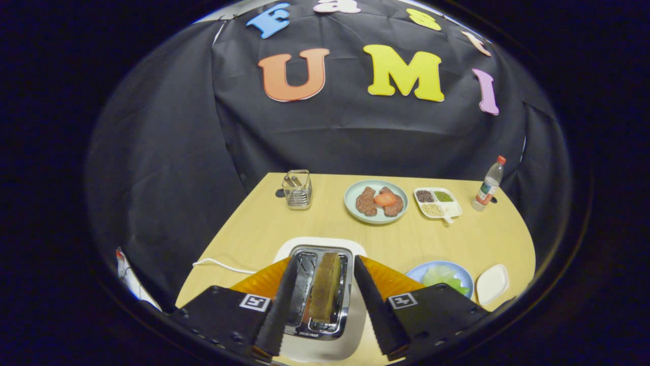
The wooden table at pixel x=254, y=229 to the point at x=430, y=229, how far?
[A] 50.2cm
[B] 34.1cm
[A]
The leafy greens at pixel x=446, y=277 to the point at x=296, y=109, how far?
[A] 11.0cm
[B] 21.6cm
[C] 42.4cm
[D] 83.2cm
[D]
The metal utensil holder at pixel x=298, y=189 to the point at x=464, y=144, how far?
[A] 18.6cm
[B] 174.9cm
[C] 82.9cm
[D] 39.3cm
[C]
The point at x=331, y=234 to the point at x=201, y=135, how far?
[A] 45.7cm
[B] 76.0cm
[B]
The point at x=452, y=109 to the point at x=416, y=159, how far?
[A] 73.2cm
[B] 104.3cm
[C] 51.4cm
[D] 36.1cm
[D]
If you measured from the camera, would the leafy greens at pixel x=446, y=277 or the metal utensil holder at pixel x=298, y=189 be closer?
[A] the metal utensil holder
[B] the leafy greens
[B]
